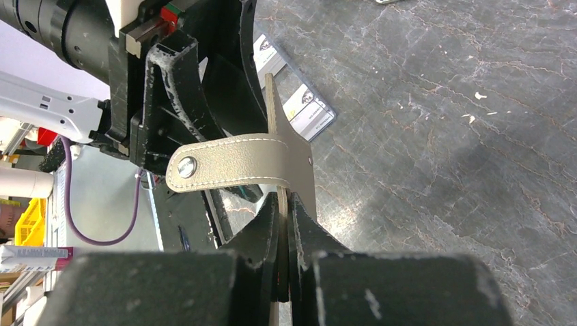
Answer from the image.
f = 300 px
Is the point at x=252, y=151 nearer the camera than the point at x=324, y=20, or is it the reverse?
point at x=252, y=151
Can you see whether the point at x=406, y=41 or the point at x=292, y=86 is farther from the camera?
point at x=292, y=86
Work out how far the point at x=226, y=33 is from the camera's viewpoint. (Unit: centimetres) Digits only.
16.9
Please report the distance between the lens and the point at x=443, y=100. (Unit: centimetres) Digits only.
31.5
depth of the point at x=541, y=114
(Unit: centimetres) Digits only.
26.5
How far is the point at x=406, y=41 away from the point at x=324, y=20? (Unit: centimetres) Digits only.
13.7
